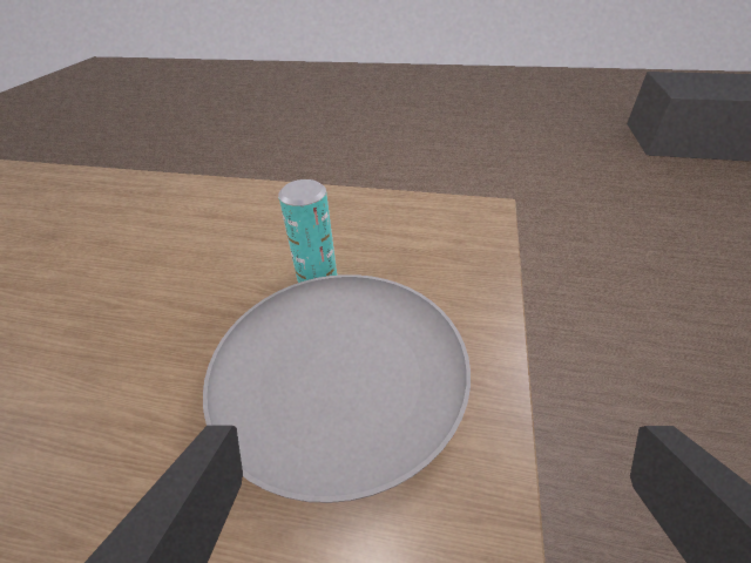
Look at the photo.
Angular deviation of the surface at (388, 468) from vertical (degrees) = 65 degrees
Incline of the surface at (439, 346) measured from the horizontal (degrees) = 24 degrees
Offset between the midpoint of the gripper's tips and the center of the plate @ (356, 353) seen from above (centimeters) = 20.7 cm
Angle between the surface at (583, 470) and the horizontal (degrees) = 0 degrees
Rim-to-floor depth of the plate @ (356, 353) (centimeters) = 2.5 cm
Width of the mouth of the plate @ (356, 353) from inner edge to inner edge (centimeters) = 25.3 cm
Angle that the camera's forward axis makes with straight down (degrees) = 47 degrees
